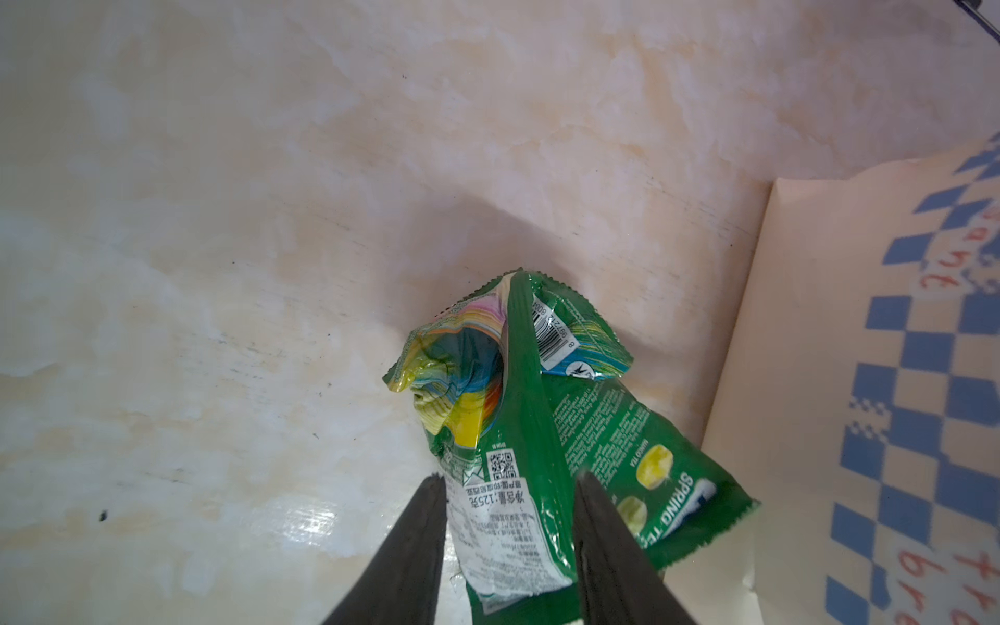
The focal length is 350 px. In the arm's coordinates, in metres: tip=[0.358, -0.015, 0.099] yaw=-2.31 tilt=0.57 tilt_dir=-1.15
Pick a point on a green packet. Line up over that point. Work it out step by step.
Green packet: at (541, 433)
Where the gripper would land: (484, 457)
Offset right in the image ≈ 0.017 m
Offset up in the image ≈ 0.009 m
Image right, in the arm's axes = (cos(yaw), sin(yaw)) = (cos(-2.31), sin(-2.31)) = (-0.674, -0.739)
Image up, in the arm's axes = (-sin(yaw), cos(yaw)) = (0.739, -0.674)
Move = offset right × image right + offset up × image up = 0.017 × (-0.674, -0.739) + 0.009 × (0.739, -0.674) = (-0.005, -0.019) m
Target = tip + move = (0.358, -0.015) + (-0.005, -0.019) = (0.353, -0.034) m
Distance to move = √((-0.005)² + (-0.019)²) = 0.01965 m
Lined up before moving (within 0.02 m)? 0.01965 < 0.02, so yes
